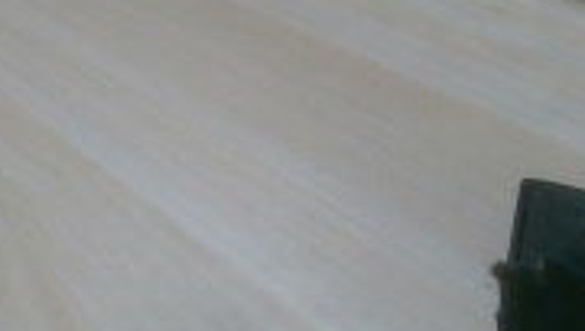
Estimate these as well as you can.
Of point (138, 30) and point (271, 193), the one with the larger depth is point (138, 30).
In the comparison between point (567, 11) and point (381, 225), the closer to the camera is point (381, 225).
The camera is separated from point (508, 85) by 8.4 inches.
